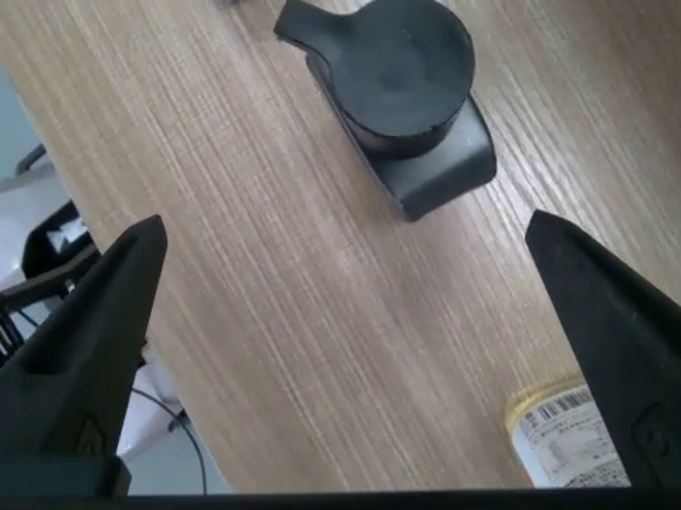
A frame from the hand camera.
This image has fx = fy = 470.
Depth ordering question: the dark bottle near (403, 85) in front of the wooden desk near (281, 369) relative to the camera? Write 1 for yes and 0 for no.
1

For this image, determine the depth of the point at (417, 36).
roughly 10.9 centimeters

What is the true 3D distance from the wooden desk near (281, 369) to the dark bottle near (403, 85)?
roughly 17.3 centimeters

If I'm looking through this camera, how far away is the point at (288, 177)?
roughly 23.9 centimeters

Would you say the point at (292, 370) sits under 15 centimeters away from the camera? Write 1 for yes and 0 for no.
0

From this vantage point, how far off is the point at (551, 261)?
roughly 11.4 centimeters

